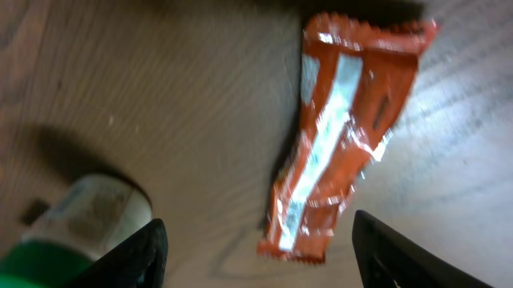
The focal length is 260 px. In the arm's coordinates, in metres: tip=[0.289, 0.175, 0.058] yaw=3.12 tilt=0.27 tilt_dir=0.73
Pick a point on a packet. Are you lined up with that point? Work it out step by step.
Packet: pixel (361, 58)
Where the gripper would land: (278, 133)
Error right in the picture ≈ 0.033 m
Error up in the picture ≈ 0.051 m
Picture right, in the arm's axes = (cos(yaw), sin(yaw)) = (cos(3.12), sin(3.12)) = (-1.000, 0.022)
Picture up, in the arm's axes = (-sin(yaw), cos(yaw)) = (-0.022, -1.000)
Move = error right × picture right + error up × picture up = 0.033 × (-1.000, 0.022) + 0.051 × (-0.022, -1.000) = (-0.034, -0.050) m
Target = tip + move = (0.289, 0.175) + (-0.034, -0.050) = (0.255, 0.125) m
Length of the move = √((-0.034)² + (-0.050)²) = 0.060 m
Lined up (within 0.02 m)? 0.060 ≥ 0.02, so no
